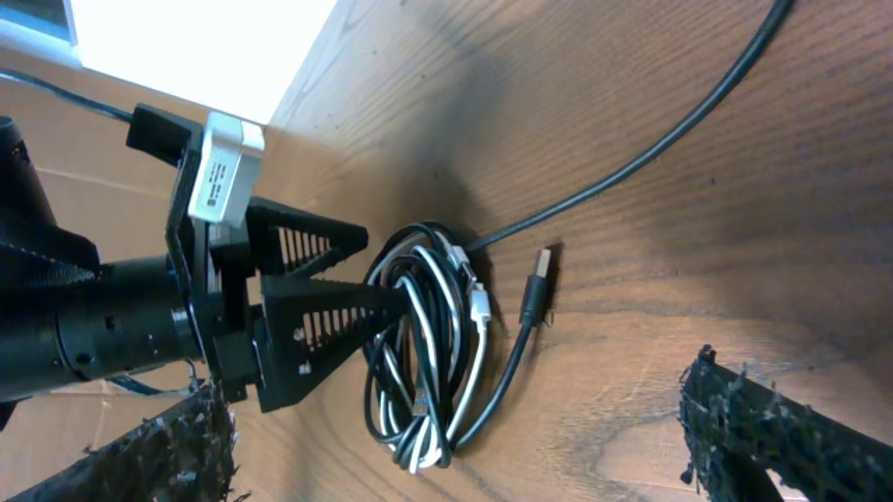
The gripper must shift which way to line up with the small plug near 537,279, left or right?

right

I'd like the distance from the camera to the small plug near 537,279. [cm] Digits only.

19.8

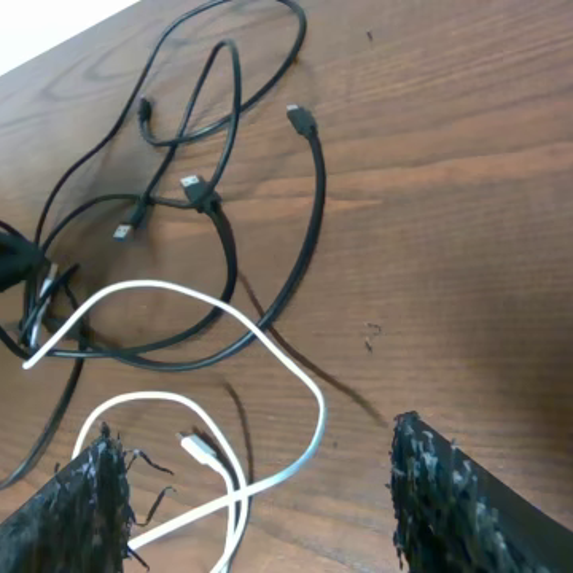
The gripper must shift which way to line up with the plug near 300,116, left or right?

right

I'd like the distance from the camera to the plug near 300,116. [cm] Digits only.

33.8

